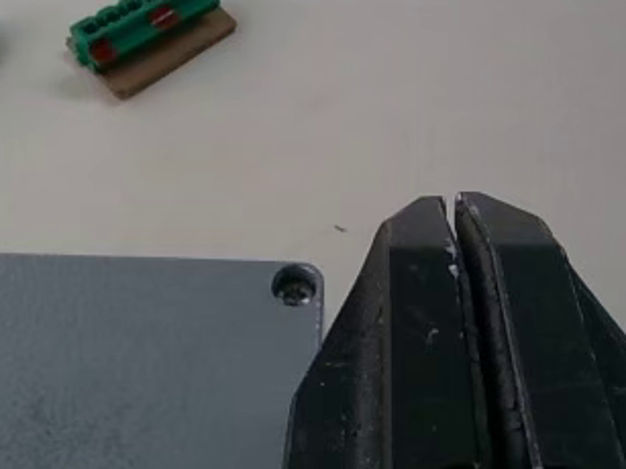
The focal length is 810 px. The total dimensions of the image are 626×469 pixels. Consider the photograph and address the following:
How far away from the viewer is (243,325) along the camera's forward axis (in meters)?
0.118

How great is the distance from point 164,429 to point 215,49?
13.6 centimetres

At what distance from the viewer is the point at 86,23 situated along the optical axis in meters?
0.206

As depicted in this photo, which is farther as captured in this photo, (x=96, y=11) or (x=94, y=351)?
(x=96, y=11)

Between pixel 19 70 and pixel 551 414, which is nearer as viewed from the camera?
pixel 551 414

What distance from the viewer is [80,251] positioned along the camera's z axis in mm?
186

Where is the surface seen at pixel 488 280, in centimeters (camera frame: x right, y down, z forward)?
(1.6, 0.4, 7.3)

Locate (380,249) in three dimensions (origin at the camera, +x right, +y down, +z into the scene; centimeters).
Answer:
(0.7, 0.1, 8.2)

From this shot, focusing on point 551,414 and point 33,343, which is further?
point 33,343

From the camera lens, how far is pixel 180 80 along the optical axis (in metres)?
0.216

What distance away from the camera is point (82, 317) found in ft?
0.392

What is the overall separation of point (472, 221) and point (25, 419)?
0.067 meters

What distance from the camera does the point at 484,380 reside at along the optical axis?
0.216ft

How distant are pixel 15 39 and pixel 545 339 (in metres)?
0.198

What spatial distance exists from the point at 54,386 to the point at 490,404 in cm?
7.0

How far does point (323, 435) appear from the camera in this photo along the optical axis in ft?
0.209

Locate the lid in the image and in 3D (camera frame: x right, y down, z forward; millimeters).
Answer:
(70, 453), at (-31, 28, 109)

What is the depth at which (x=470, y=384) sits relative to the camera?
0.064 m
